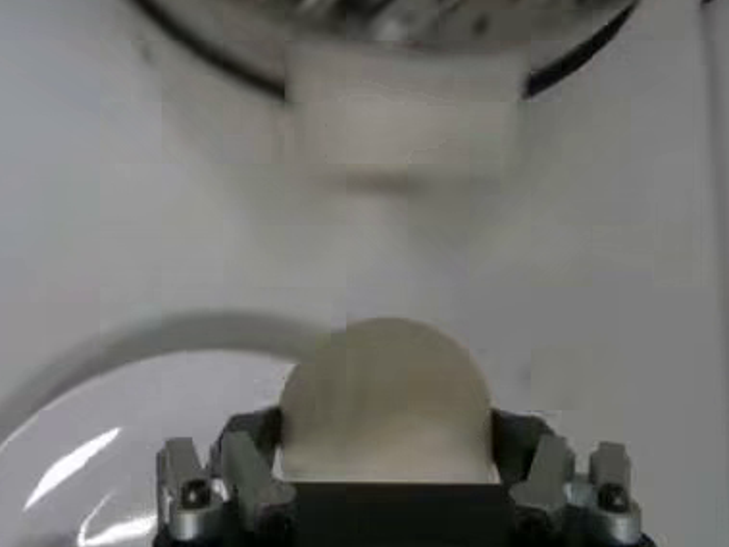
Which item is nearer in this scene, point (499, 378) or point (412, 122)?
point (412, 122)

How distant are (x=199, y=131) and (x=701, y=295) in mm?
362

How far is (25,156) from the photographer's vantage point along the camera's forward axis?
39.0 centimetres

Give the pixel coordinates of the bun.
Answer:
[385,399]

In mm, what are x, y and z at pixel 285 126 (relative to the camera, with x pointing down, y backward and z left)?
(-98, -417, 52)

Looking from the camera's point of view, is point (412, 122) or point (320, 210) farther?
point (320, 210)

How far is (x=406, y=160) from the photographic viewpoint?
0.731 ft

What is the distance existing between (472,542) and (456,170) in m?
0.13

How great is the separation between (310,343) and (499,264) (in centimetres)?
13.7

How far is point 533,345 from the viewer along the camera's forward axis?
0.42 m

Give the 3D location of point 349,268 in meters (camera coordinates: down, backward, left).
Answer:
(-0.003, -0.409, 0.010)

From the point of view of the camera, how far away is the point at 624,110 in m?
0.45

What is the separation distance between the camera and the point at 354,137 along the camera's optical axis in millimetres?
218

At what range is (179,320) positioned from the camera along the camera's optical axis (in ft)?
1.28

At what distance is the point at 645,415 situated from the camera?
42.6 cm

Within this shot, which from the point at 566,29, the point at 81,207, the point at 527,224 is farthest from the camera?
the point at 527,224

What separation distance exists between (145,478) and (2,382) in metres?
0.10

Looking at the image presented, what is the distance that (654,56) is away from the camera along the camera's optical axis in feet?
1.52
